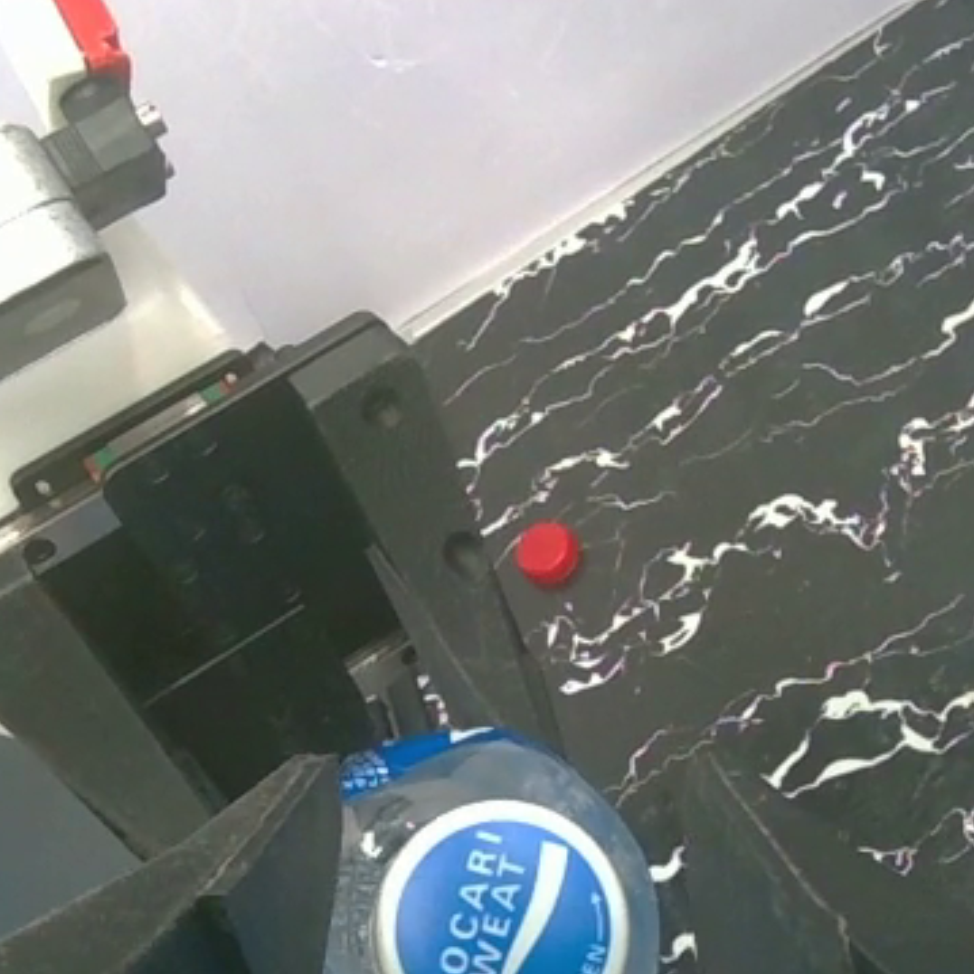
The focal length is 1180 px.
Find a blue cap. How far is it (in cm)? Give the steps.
Position in the image: (503, 910)
Endpoints: (375, 931), (628, 931)
Span in pixels = 628 − 375 = 253 px
Physical span ≈ 2.9 cm
Distance from the camera = focal length × physical span / span in pixels = 1180 × 2.9 / 253 = 13.5 cm
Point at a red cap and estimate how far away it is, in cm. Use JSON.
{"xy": [552, 543], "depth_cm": 61.0}
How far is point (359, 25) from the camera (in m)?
0.643
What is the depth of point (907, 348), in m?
0.577
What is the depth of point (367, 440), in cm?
21.5
